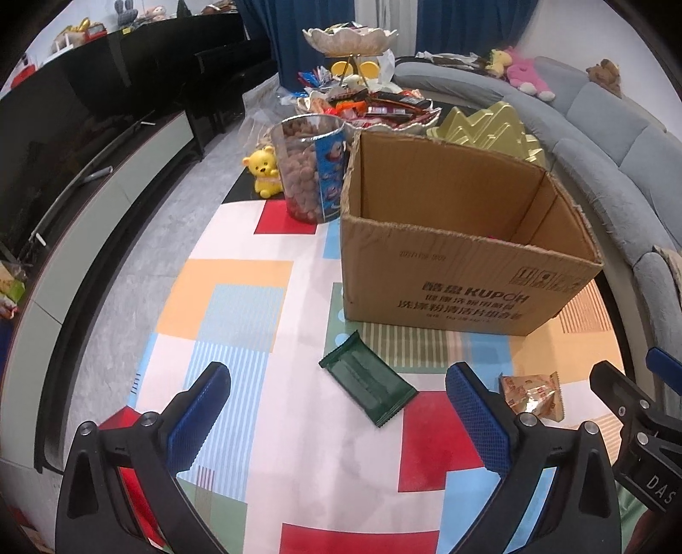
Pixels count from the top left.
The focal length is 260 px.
Is the dark green packet wider than 9.5 centimeters across? Return a boolean. false
If the robot picked up the brown cardboard box at pixel (455, 237), which horizontal direction would it need to carry it to reach the yellow bear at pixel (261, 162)? left
Compared to the dark green packet, is the brown cardboard box at pixel (455, 237) down or up on screen? up
